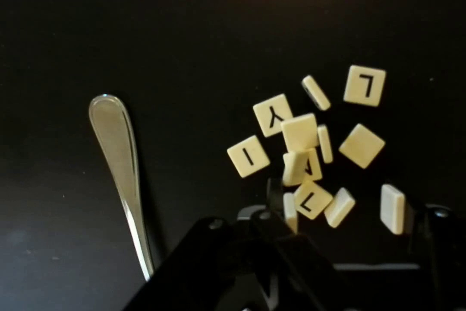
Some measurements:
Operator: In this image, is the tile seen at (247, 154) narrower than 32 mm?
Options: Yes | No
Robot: Yes
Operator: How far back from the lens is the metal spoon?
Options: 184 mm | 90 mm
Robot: 184 mm
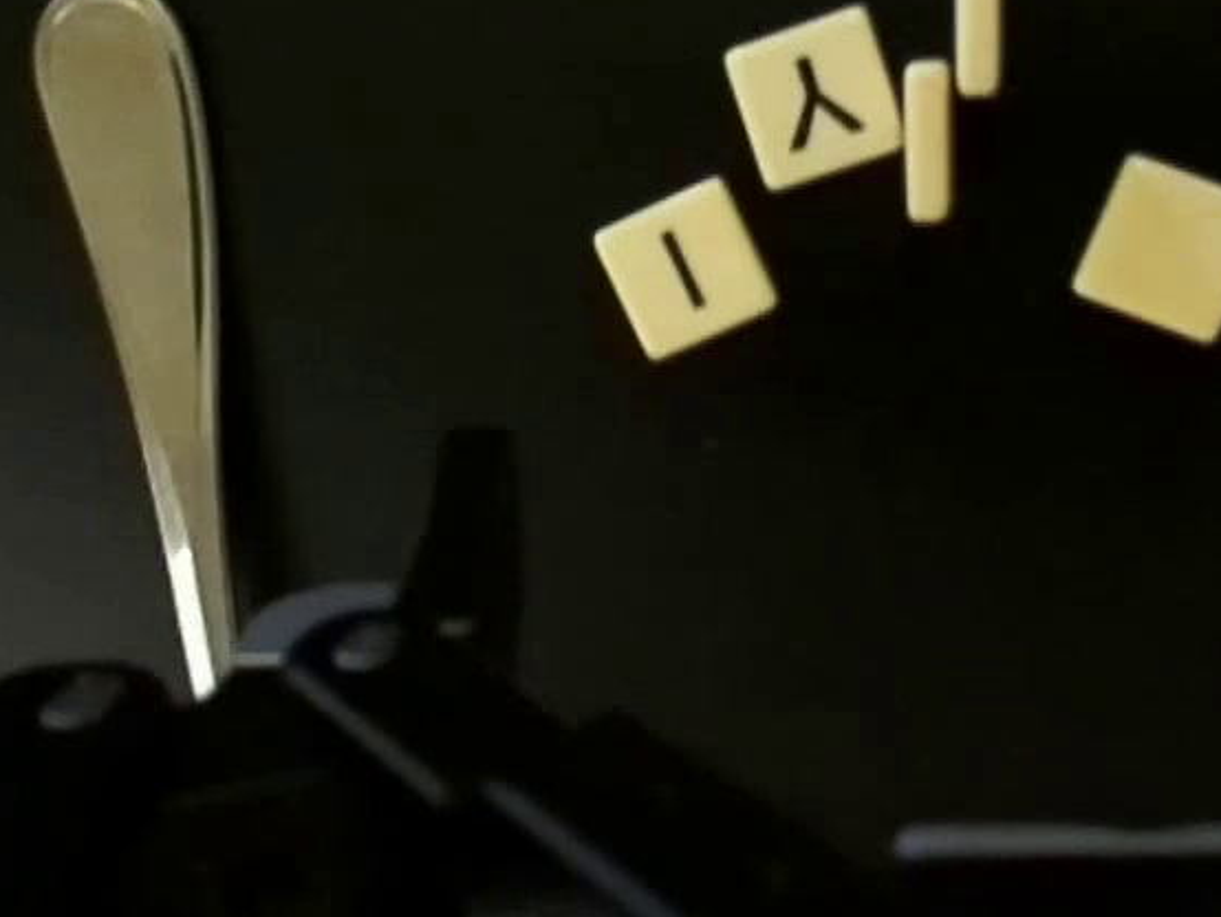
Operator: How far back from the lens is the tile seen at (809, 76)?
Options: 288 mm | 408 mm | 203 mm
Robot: 203 mm
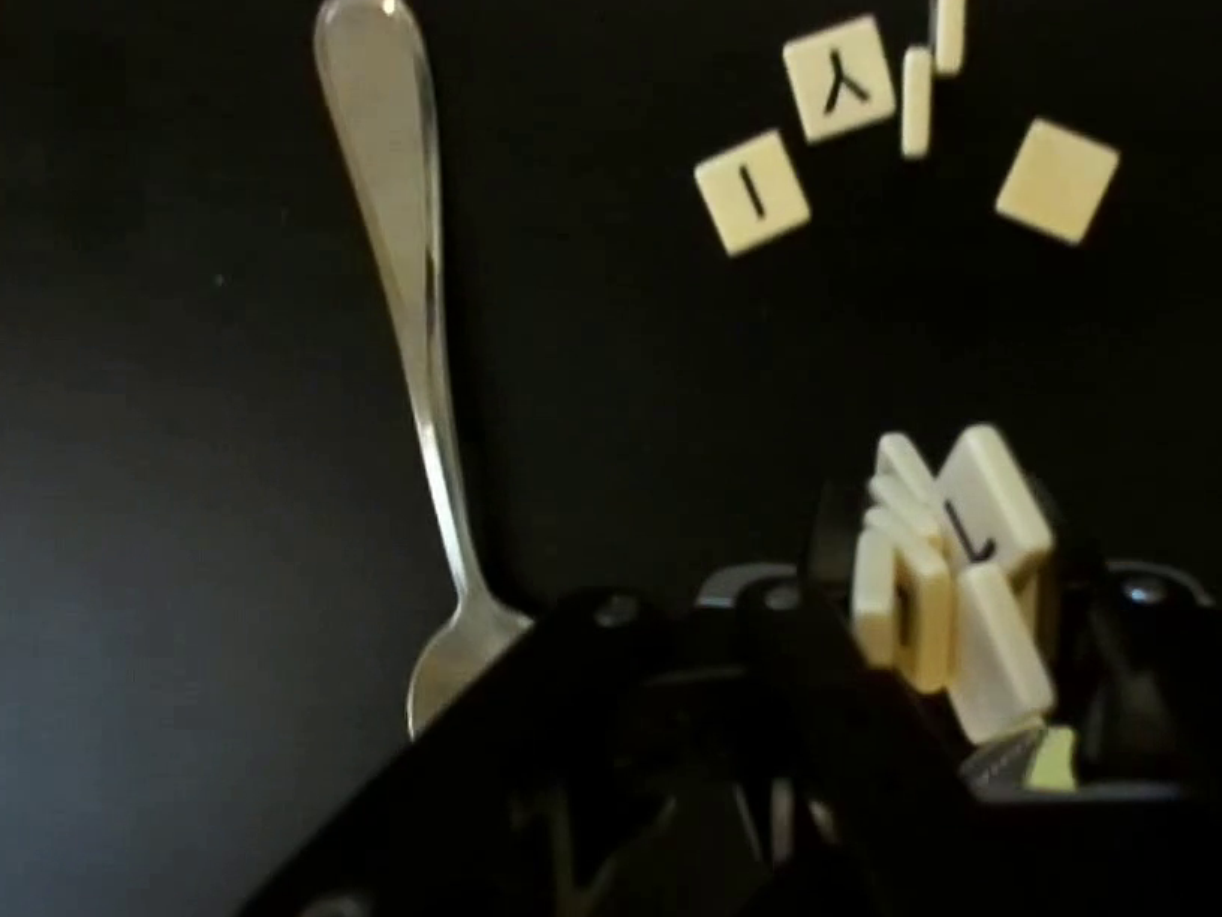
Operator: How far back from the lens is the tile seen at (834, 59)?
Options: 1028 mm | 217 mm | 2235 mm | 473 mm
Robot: 217 mm
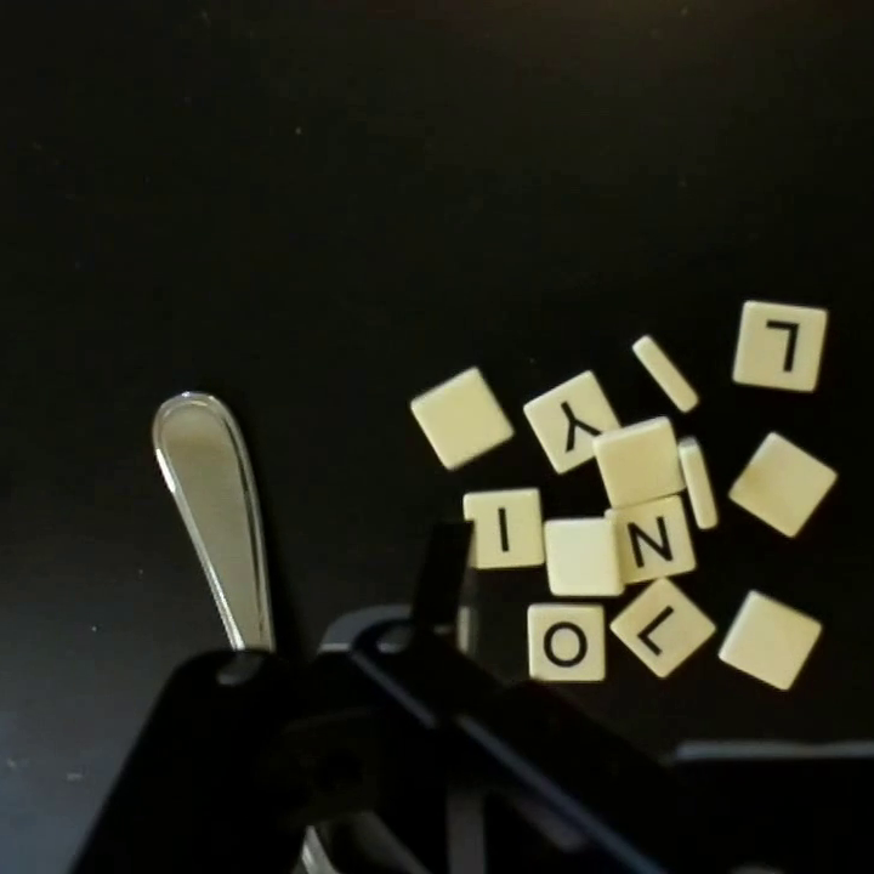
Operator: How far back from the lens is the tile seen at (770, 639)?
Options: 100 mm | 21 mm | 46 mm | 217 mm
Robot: 217 mm
